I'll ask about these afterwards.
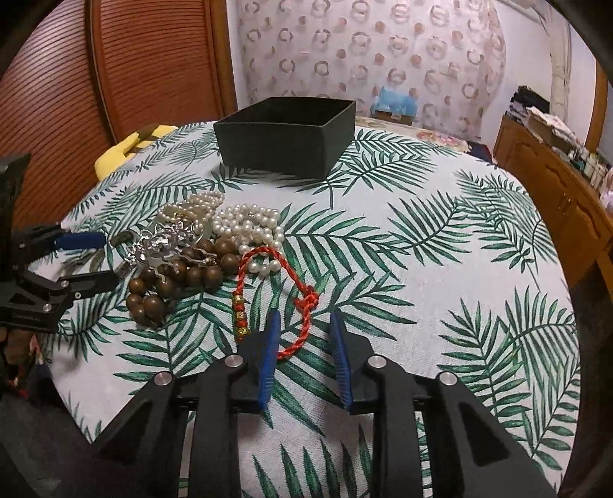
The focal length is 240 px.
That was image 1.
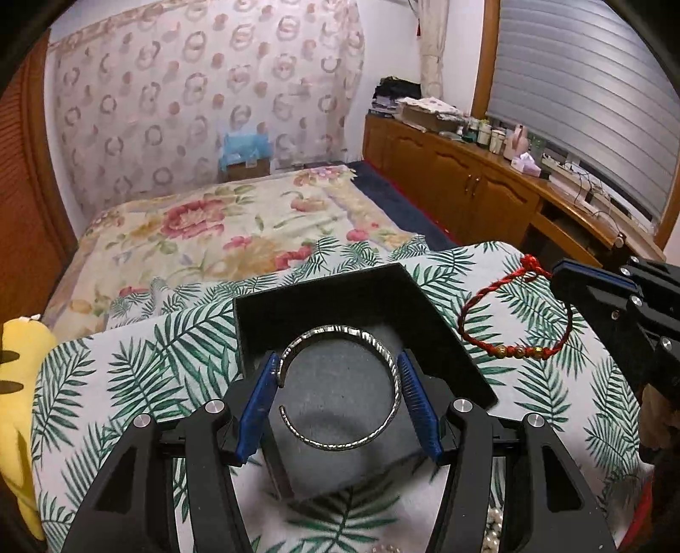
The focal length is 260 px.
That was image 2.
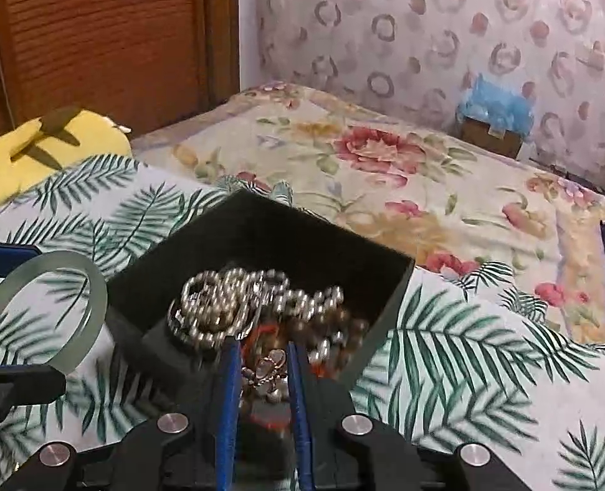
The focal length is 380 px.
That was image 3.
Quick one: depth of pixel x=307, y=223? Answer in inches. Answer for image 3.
It's 9.4 inches away.

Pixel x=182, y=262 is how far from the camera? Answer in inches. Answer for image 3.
It's roughly 9.1 inches from the lens.

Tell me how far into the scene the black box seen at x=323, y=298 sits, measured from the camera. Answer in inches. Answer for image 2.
It's about 7.5 inches away.

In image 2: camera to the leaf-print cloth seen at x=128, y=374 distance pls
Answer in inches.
The depth is 6.4 inches.

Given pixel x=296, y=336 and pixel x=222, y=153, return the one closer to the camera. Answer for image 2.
Pixel x=296, y=336 is nearer the lens.

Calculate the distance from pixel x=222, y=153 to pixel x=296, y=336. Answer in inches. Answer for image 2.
About 73.9 inches, straight-line.

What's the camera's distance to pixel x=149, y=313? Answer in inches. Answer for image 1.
About 4.8 inches.

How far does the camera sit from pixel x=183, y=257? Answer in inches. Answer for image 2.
Somewhere near 27.6 inches.

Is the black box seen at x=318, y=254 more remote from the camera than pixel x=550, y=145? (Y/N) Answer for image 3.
N

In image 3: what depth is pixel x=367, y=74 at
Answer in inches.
It's roughly 75.8 inches from the lens.

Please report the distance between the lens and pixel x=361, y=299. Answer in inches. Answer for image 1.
It's about 5.5 inches away.

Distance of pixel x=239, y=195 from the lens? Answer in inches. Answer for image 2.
I'd estimate 39.7 inches.

